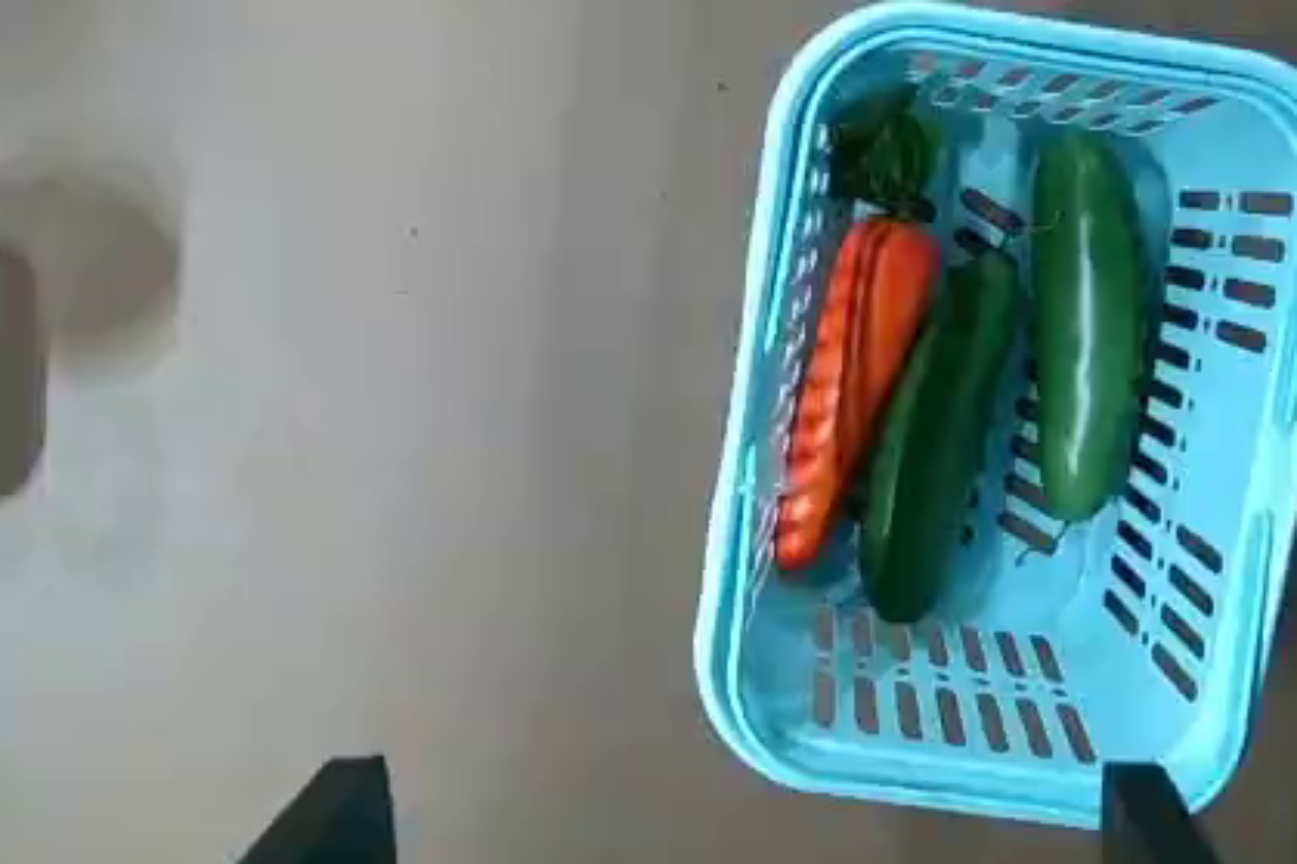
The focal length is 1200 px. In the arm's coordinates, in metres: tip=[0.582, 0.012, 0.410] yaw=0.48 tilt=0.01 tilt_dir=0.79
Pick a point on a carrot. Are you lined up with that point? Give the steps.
Carrot: at (843, 379)
Spot straight below the gripper: (799, 384)
Gap right in the image ≈ 0.020 m
Gap up in the image ≈ 0.001 m
Image right, in the arm's axes = (cos(yaw), sin(yaw)) = (cos(0.48), sin(0.48)) = (0.887, 0.462)
Image up, in the arm's axes = (-sin(yaw), cos(yaw)) = (-0.462, 0.887)
Move = gap right × image right + gap up × image up = 0.020 × (0.887, 0.462) + 0.001 × (-0.462, 0.887) = (0.017, 0.010) m
New position = tip + move = (0.582, 0.012) + (0.017, 0.010) = (0.599, 0.022) m
Distance to move = √(0.017² + 0.010²) = 0.01972 m
Lined up (within 0.02 m)? 0.01972 < 0.02, so yes
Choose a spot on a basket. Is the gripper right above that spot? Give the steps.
Basket: at (1029, 404)
Spot straight below the gripper: (799, 384)
Gap right in the image ≈ 0.107 m
Gap up in the image ≈ -0.016 m
Image right, in the arm's axes = (cos(yaw), sin(yaw)) = (cos(0.48), sin(0.48)) = (0.887, 0.462)
Image up, in the arm's axes = (-sin(yaw), cos(yaw)) = (-0.462, 0.887)
Move = gap right × image right + gap up × image up = 0.107 × (0.887, 0.462) + (-0.016) × (-0.462, 0.887) = (0.102, 0.035) m
New position = tip + move = (0.582, 0.012) + (0.102, 0.035) = (0.684, 0.047) m
Distance to move = √(0.102² + 0.035²) = 0.108 m
Lined up (within 0.02 m)? 0.108 ≥ 0.02, so no
